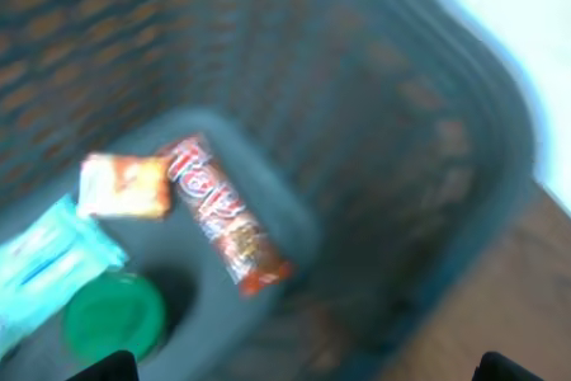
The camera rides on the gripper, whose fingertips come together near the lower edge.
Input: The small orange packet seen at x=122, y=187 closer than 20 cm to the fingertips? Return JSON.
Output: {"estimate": false}
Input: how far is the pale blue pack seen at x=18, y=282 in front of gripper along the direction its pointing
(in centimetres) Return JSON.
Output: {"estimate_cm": 20.7}
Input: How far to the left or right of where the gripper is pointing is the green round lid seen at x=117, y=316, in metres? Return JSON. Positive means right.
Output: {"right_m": -0.131}
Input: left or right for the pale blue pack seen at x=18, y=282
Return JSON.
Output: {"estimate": "left"}
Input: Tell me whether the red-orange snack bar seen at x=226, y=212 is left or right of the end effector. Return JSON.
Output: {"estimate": "left"}
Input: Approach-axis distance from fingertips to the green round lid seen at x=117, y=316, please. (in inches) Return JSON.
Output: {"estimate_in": 6.4}
